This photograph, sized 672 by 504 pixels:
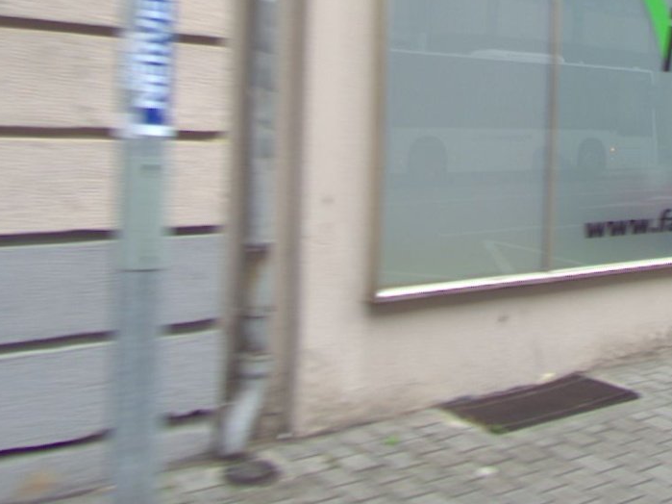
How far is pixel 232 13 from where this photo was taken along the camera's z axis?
12.8 ft

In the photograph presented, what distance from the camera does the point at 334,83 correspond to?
4.12 meters

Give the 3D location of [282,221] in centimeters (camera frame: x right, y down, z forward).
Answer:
(-22, -13, 419)

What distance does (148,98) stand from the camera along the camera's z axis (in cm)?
298

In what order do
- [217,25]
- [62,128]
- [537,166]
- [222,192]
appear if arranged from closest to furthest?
[62,128], [217,25], [222,192], [537,166]

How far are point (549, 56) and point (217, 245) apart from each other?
285 cm

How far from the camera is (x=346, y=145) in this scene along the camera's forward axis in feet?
13.8

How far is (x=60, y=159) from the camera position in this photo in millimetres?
3497

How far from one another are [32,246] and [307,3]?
1469mm

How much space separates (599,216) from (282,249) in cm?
203

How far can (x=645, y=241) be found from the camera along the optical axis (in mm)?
5464

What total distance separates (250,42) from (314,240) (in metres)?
0.85

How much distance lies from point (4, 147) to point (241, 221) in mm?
1015

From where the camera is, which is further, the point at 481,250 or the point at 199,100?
the point at 481,250

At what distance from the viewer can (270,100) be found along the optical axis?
3.97 meters

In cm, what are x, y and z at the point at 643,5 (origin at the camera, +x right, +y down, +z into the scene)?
(178, -136, 525)

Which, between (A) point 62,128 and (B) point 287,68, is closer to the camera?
(A) point 62,128

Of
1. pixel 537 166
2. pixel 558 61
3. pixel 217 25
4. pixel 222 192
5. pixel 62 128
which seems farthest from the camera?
pixel 537 166

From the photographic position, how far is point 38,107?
11.4 ft

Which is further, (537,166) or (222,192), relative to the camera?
(537,166)

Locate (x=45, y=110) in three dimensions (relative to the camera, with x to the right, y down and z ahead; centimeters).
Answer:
(-101, -49, 347)

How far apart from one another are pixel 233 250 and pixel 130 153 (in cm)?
64

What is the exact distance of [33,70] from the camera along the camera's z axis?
3.44 metres
